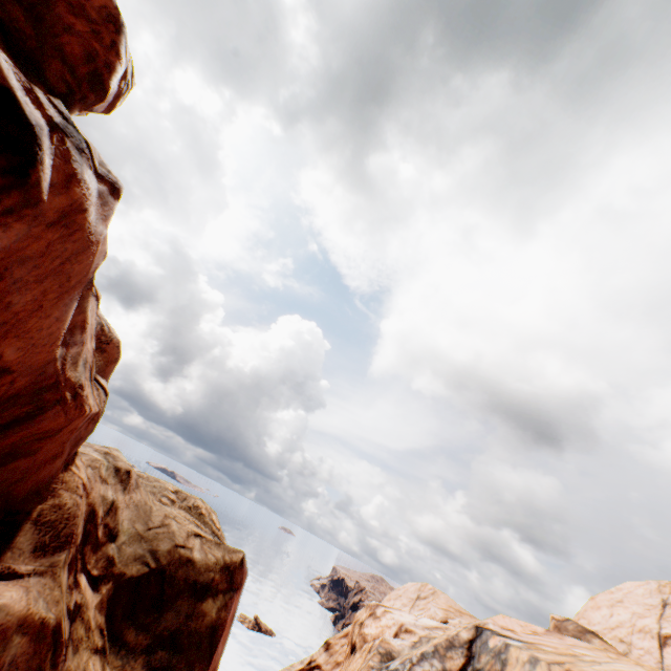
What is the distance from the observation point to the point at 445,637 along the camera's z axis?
70.6ft

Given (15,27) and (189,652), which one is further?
(189,652)

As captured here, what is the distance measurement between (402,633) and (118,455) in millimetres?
27566

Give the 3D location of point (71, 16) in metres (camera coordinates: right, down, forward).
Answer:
(-3.54, -4.28, 4.50)

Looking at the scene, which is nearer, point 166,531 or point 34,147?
point 34,147

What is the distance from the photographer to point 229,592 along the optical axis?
397 inches

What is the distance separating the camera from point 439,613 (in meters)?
49.6

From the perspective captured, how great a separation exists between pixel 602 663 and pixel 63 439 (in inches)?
1028

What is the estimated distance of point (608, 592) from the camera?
38.8 metres

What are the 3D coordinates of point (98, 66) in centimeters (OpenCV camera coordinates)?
(-366, -415, 518)

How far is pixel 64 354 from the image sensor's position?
248 inches

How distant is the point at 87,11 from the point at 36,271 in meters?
3.73

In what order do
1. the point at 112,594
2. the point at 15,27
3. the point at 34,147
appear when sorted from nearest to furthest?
the point at 34,147 → the point at 15,27 → the point at 112,594

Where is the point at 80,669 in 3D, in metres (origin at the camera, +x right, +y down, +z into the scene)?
(-4.70, 6.15, 6.18)

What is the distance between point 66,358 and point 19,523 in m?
2.96

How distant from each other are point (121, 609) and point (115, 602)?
0.69 feet

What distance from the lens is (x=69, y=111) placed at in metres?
5.30

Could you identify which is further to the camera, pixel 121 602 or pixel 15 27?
pixel 121 602

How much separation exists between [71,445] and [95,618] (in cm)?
376

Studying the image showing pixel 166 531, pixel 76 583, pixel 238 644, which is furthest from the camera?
pixel 238 644

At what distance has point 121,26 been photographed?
5.32 meters

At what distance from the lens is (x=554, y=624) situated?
37.0 m

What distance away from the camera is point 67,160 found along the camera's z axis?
427 cm
